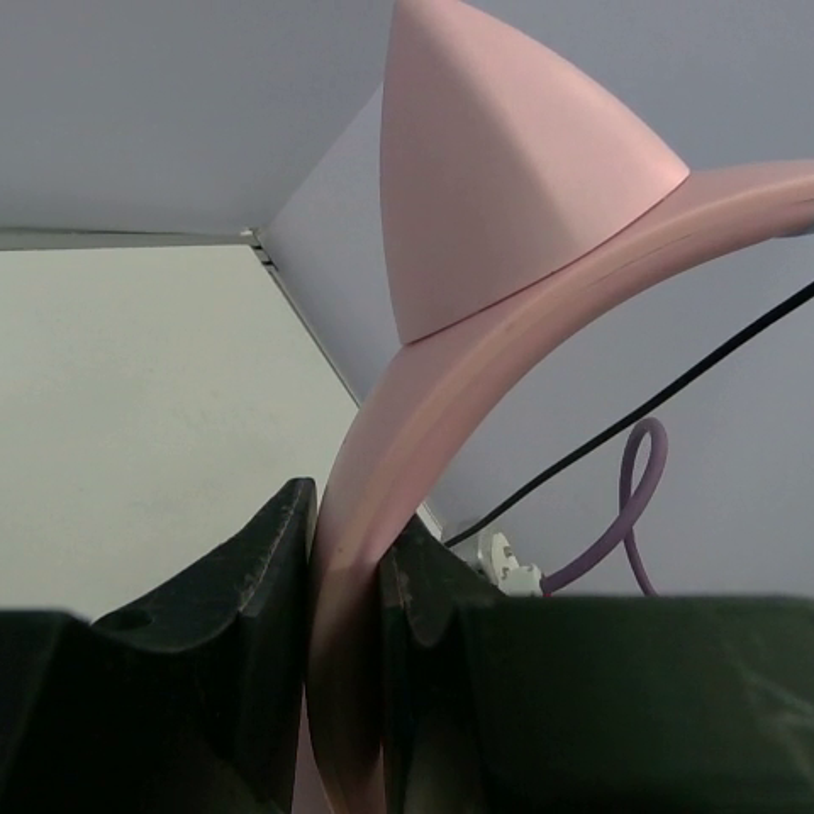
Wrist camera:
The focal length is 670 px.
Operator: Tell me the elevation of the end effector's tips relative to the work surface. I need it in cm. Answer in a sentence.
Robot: The fingertips are 43 centimetres off the work surface.
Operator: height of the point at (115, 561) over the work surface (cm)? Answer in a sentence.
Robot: Relative to the work surface, the height of the point at (115, 561) is 0 centimetres.
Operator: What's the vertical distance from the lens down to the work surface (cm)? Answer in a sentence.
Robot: The lens's height over the work surface is 52 centimetres.
